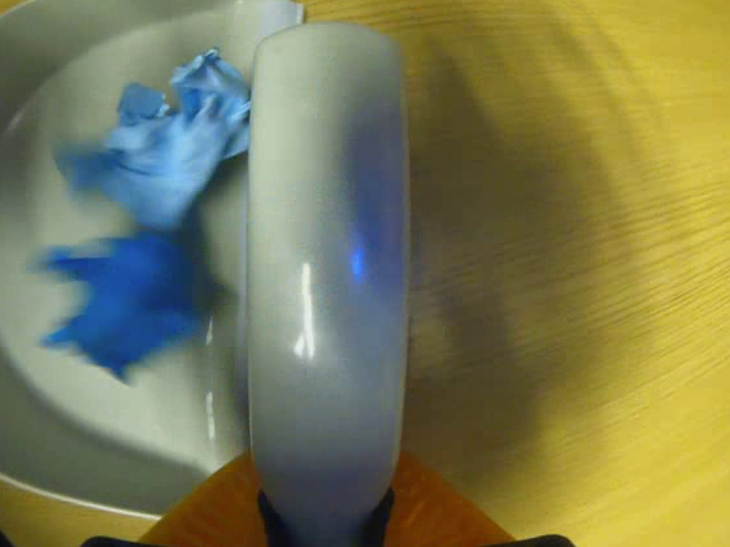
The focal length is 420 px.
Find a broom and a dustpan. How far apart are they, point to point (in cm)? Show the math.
Broom: pixel (324, 274), depth ~ 8.3 cm
Dustpan: pixel (5, 196), depth ~ 14.5 cm
Difference in the image plane ~ 14.9 cm
Depth difference = 14.5 - 8.3 = 6.2 cm
Total distance = sqrt(difference in the image plane**2 + depth difference**2) = sqrt(14.9**2 + 6.2**2) = 16.1 cm
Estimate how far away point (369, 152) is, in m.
0.084
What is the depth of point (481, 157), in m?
0.147
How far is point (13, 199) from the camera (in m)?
0.145
